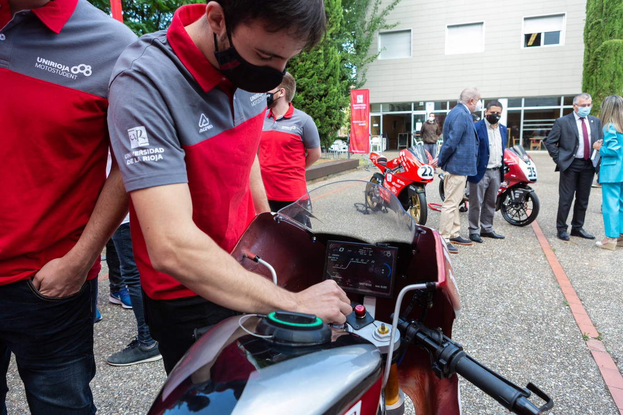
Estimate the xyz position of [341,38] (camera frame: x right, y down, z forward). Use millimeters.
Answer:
(1394, -7930, 18344)

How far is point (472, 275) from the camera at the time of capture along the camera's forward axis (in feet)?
14.7

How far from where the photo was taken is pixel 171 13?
271 inches

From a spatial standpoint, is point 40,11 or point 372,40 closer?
point 40,11

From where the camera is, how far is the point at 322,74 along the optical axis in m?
13.8

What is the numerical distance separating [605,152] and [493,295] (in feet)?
9.37

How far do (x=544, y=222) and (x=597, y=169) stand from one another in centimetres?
155

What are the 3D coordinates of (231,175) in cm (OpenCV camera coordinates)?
(-24, -10, 118)

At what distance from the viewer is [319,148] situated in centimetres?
429

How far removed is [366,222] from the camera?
1360 millimetres

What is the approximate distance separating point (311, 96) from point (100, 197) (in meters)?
13.1

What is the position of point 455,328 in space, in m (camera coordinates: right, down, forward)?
(1.22, 1.02, 3.30)

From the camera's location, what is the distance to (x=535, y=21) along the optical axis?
66.5 feet

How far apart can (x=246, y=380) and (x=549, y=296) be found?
4056mm

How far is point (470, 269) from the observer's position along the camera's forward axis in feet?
15.3

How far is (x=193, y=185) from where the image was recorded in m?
1.10

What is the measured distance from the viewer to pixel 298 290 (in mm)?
1425

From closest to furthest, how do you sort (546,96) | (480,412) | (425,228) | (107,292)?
(425,228), (480,412), (107,292), (546,96)

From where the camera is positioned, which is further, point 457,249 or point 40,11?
point 457,249

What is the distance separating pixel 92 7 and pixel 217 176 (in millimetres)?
727

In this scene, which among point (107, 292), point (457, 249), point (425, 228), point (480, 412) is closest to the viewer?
point (425, 228)

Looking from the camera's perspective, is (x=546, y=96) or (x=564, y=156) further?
(x=546, y=96)

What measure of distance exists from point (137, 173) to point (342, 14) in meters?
19.4
